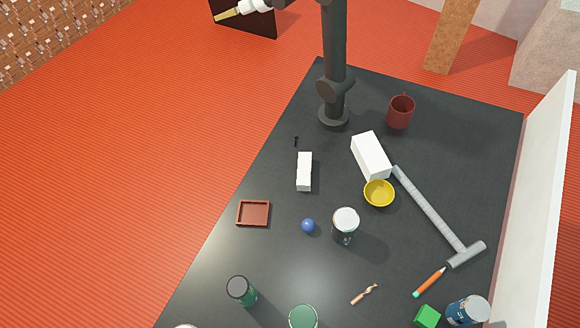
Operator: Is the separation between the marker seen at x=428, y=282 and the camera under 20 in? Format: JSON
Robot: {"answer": false}
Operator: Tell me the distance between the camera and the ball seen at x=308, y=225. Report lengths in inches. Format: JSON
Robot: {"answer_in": 36.6}
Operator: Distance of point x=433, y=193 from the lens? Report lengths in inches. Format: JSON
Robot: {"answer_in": 39.0}
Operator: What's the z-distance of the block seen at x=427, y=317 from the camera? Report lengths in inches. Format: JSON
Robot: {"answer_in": 31.2}
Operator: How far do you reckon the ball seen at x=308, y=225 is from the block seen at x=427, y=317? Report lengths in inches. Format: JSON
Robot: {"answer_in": 14.0}
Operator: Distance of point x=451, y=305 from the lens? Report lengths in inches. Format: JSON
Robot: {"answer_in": 31.8}
